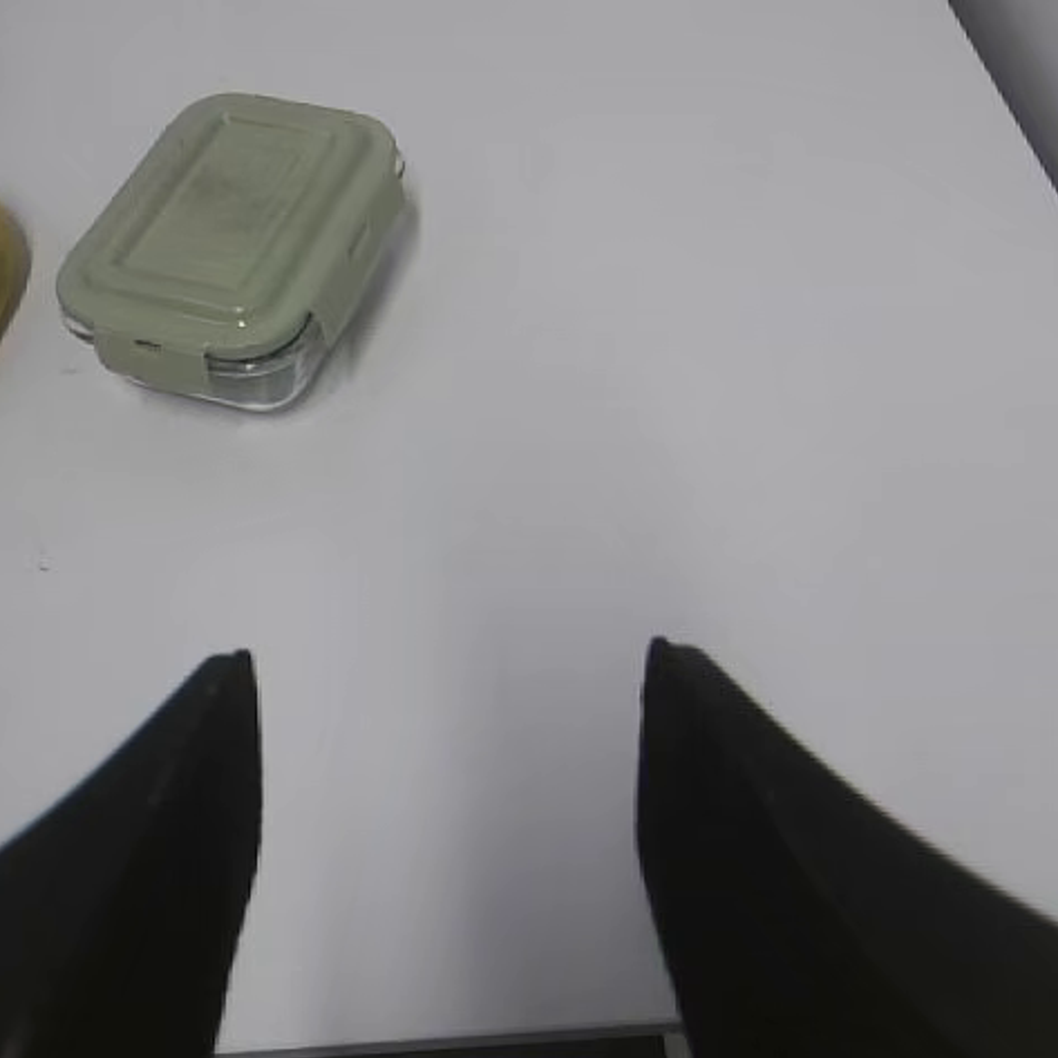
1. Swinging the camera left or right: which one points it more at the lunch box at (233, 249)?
left
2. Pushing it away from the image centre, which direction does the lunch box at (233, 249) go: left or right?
left
